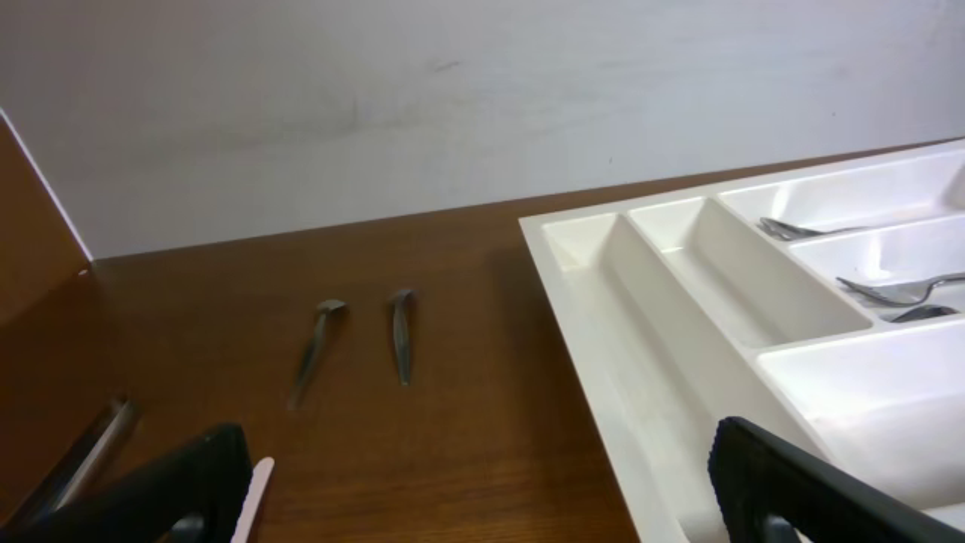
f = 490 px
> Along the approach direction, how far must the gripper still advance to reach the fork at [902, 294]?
around 24.5 centimetres
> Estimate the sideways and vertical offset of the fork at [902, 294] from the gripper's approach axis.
right: 30.9 centimetres, then down: 10.0 centimetres
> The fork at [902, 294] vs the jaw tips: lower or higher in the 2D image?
higher
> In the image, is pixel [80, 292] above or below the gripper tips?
above
